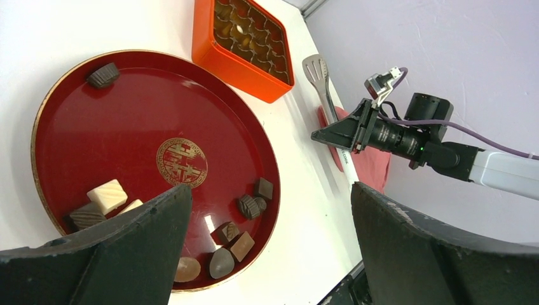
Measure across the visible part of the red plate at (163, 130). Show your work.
True size ~ 29.1 cm
Opposite edges: (41, 106), (274, 221)
Apparent size = sqrt((274 - 41)**2 + (221 - 106)**2) = 260 px
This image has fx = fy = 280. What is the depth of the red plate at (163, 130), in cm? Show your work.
Distance = focal length * true size / apparent size = 280 * 29.1 / 260 = 31.3 cm
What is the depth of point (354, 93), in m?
0.850
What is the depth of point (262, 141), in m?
0.451
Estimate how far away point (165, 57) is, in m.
0.371
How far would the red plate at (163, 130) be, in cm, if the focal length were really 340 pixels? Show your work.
Distance = focal length * true size / apparent size = 340 * 29.1 / 260 = 38.1 cm
